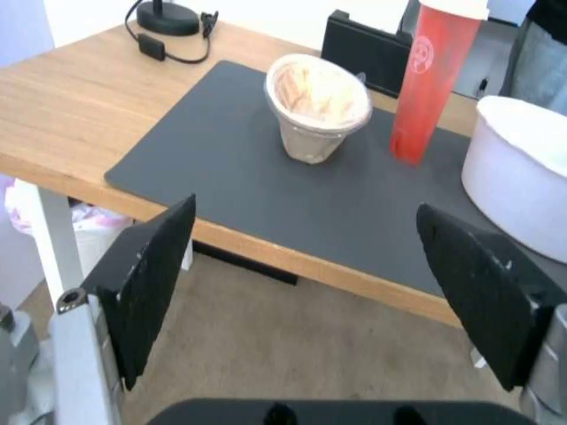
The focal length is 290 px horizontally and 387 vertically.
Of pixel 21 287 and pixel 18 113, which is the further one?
pixel 21 287

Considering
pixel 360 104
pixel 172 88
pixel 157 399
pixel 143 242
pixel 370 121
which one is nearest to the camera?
pixel 143 242

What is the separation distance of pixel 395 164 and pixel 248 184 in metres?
0.246

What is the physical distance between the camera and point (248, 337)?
3.644 ft

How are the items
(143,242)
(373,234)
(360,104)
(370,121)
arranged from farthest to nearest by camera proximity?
1. (370,121)
2. (360,104)
3. (373,234)
4. (143,242)

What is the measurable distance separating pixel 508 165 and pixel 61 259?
645 mm

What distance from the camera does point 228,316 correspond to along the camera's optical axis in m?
1.152

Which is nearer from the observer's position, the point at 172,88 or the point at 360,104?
the point at 360,104

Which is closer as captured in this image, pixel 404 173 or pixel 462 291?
pixel 462 291

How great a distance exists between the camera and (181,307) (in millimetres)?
1132

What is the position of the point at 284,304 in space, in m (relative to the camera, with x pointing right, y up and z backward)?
(0.007, -0.292, -1.240)

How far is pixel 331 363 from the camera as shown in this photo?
3.641 feet

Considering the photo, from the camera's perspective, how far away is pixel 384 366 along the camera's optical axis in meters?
1.142

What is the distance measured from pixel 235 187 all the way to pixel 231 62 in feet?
1.168

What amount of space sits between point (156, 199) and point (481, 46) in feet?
11.032

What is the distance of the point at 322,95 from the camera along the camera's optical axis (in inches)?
19.17

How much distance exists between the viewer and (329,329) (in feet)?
3.954

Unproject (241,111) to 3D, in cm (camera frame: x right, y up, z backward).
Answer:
(-6.7, 12.6, -47.5)

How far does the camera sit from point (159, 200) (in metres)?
0.306

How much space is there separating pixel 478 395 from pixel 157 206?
1.356 m

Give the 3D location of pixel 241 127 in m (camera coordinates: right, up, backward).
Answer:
(-0.063, 0.099, -0.442)

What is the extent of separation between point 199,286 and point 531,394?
122.2 cm

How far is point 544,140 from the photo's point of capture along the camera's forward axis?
478 mm
